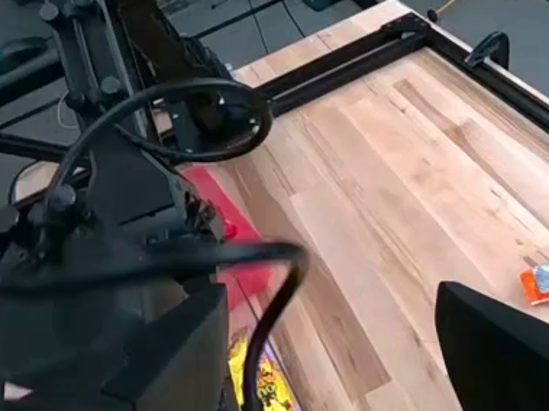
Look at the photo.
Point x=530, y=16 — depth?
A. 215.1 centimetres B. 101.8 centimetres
A
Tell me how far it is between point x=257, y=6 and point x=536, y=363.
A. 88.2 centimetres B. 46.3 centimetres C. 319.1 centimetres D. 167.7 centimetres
C
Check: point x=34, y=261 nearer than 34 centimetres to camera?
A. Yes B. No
A
